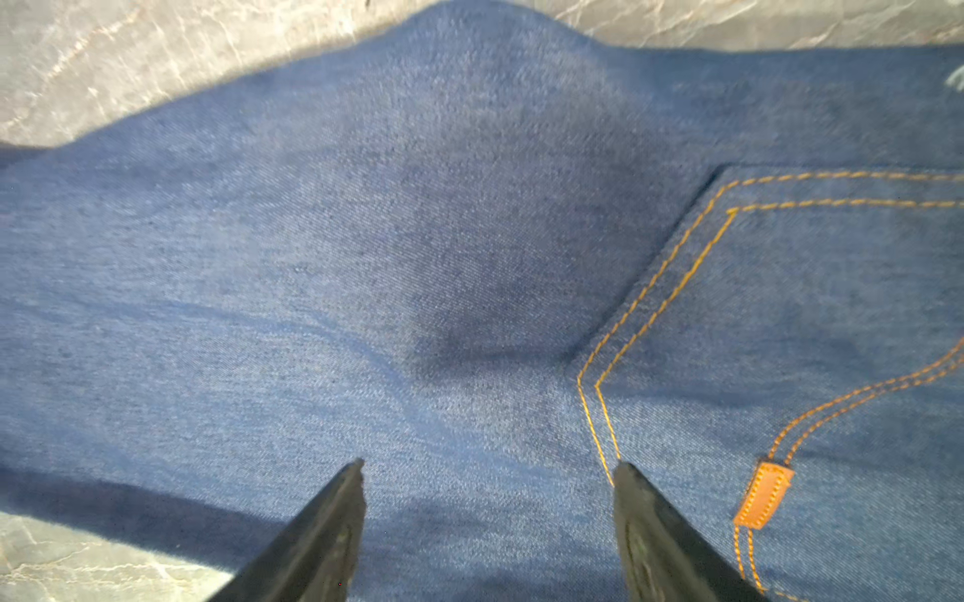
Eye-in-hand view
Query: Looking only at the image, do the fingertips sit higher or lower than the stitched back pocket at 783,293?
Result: lower
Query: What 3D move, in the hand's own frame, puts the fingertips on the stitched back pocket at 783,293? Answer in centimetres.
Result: right 9.6 centimeters, then up 3.9 centimeters, then forward 3.2 centimeters
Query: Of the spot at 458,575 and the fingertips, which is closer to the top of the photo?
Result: the fingertips
